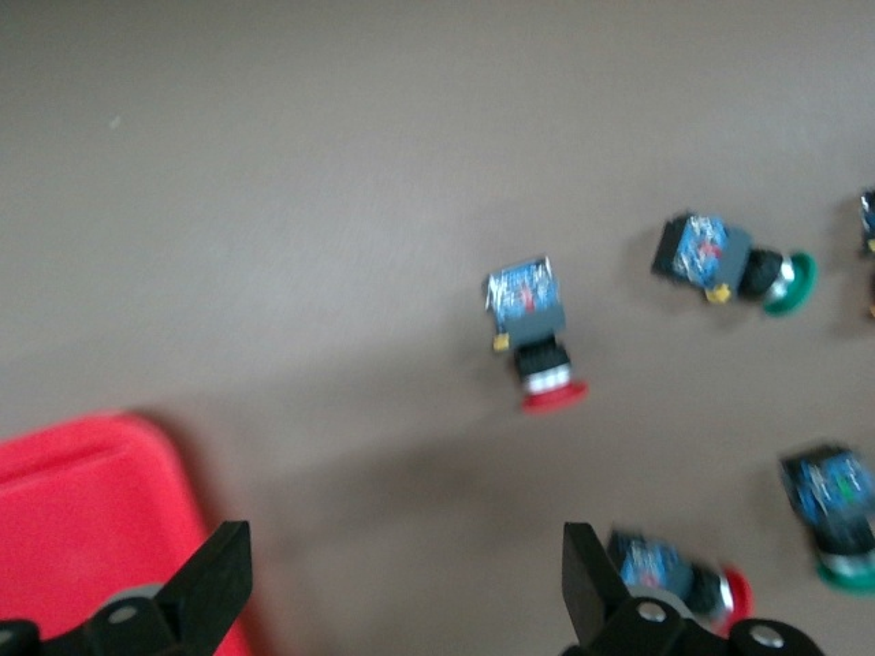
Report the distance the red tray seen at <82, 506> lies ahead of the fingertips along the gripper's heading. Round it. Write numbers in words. Twelve centimetres.
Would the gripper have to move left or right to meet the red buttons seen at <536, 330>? Right.
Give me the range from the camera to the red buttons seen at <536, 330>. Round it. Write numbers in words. Twenty-eight centimetres.
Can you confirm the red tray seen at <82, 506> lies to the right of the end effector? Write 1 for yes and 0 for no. 0
